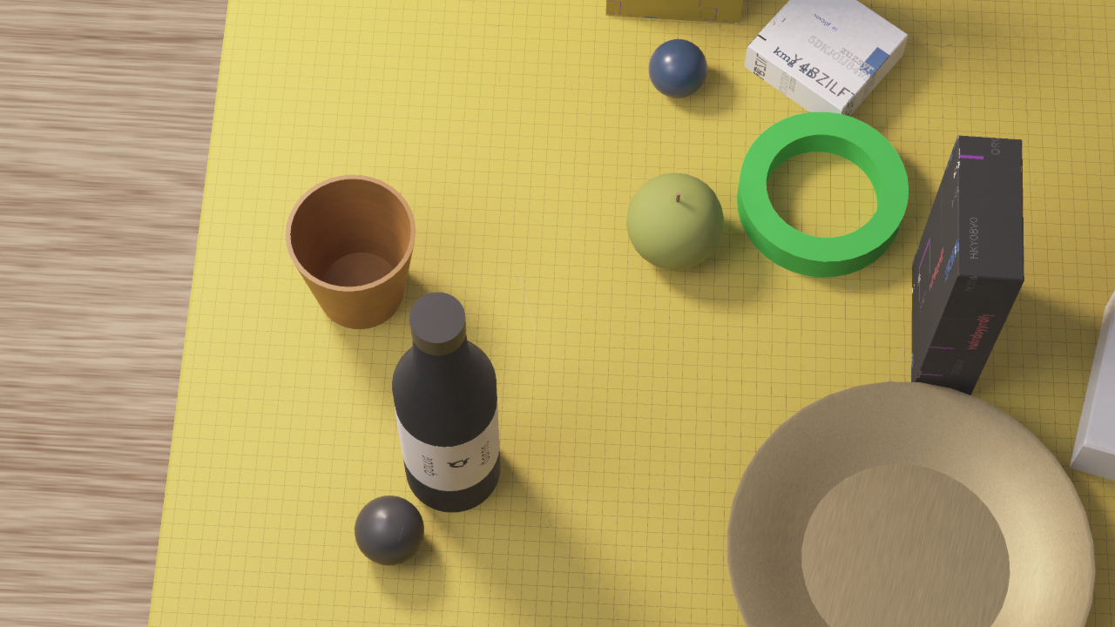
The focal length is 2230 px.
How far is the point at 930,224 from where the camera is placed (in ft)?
4.550

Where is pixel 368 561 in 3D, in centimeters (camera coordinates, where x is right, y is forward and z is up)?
(-11.7, 137.5, -15.3)

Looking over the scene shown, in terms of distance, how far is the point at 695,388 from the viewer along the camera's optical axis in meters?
1.424

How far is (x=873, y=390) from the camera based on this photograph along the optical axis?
55.07 inches

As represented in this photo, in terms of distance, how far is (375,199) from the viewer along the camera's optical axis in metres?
1.404

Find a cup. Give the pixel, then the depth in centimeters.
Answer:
[353,247], 145.2 centimeters

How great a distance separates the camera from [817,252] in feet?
4.716

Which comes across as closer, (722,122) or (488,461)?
(488,461)

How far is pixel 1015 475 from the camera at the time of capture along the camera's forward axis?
1.386m

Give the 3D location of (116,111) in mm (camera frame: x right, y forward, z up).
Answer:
(-459, 2314, 210)

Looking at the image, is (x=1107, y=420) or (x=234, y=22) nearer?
(x=1107, y=420)

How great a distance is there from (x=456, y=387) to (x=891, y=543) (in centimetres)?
31.4

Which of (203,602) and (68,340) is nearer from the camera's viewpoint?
(203,602)

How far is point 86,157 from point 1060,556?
4.134 ft

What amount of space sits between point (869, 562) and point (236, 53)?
0.550 metres

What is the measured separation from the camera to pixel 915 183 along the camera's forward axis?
1.486 m

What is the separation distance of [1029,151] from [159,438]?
99.8 cm

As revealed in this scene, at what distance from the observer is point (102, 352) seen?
7.226 feet
